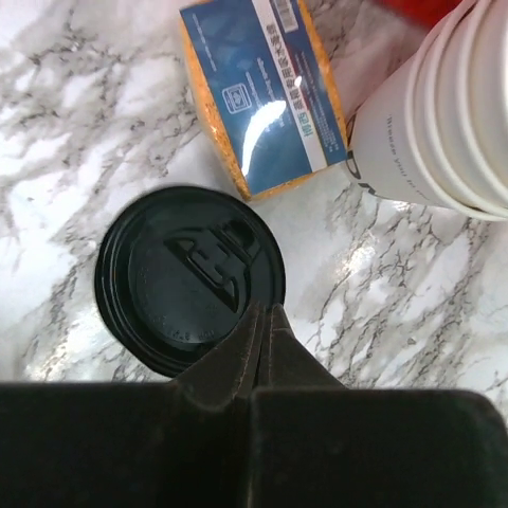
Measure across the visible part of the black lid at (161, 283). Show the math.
Actual size ≈ 9.8 cm
Endpoints: (104, 323), (258, 218)
Apparent size = √((258 - 104)² + (323 - 218)²) = 186 px
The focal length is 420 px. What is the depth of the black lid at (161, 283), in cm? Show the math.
Distance from the camera = focal length · actual size / apparent size = 420 · 9.8 / 186 = 22.1 cm
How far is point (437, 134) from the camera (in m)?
0.146
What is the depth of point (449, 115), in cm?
13.6
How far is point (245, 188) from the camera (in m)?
0.224
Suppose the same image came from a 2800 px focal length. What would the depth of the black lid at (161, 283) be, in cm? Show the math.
Distance from the camera = focal length · actual size / apparent size = 2800 · 9.8 / 186 = 147.5 cm
